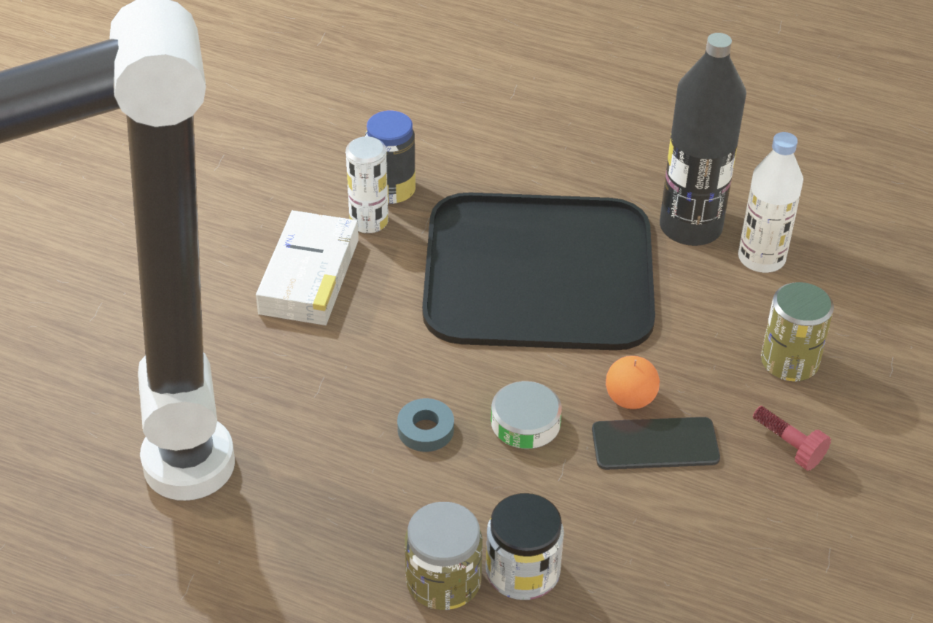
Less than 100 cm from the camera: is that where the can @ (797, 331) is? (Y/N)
N.

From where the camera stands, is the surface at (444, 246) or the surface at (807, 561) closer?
surface at (807, 561)

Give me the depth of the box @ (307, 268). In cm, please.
208

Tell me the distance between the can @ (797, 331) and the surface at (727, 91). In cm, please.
32

